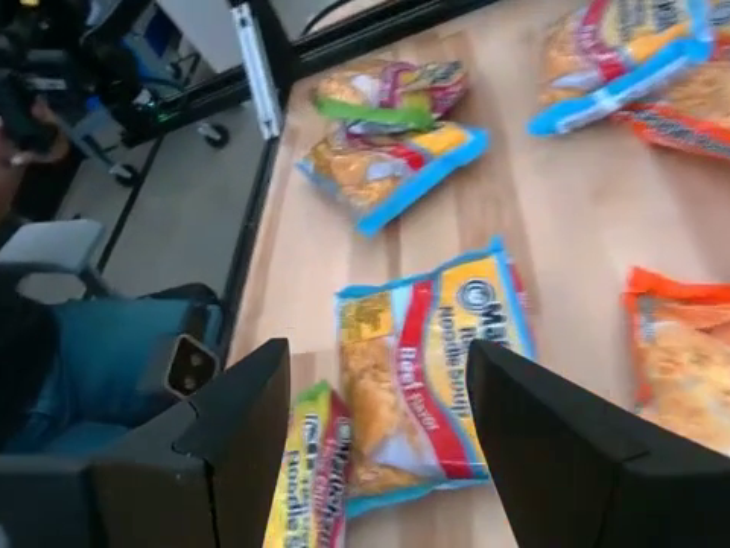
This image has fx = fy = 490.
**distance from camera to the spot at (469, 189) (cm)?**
Looks like 39.0 cm.

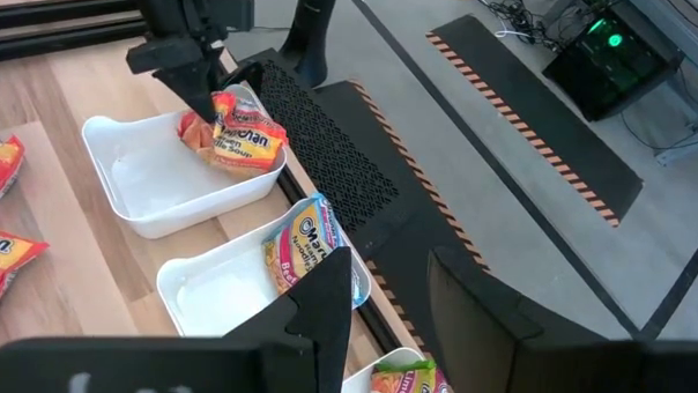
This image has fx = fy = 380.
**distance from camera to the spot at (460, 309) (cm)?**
Looks like 7.8 cm.

